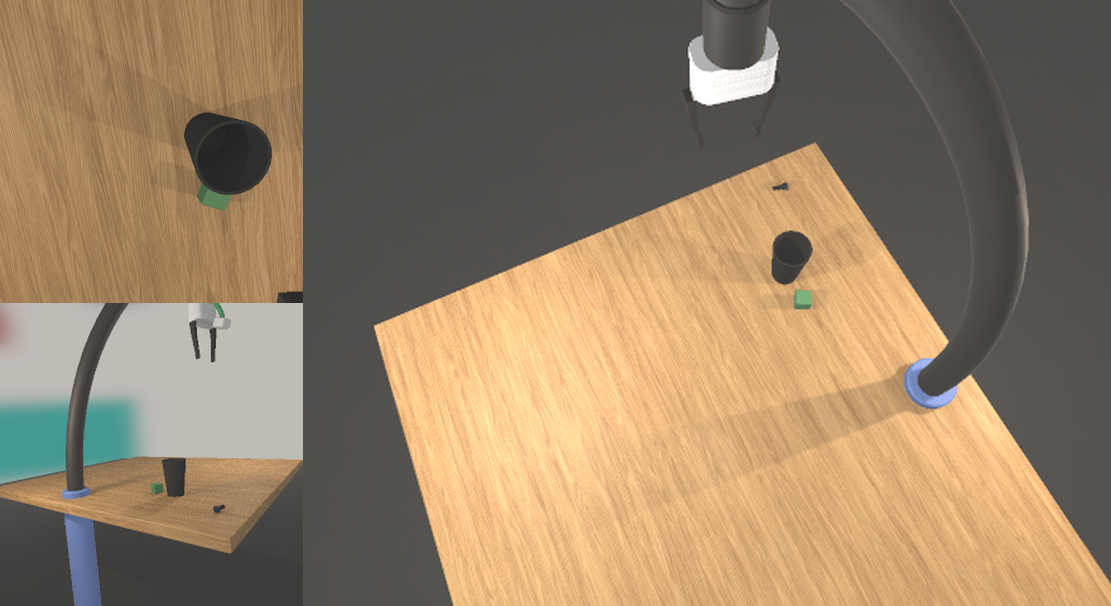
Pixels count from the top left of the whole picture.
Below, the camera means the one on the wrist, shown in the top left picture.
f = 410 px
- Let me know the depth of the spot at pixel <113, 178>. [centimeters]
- About 48.9 cm from the camera.
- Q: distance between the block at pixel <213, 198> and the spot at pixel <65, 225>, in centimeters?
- Estimated: 18.2 cm.
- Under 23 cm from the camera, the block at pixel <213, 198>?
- no
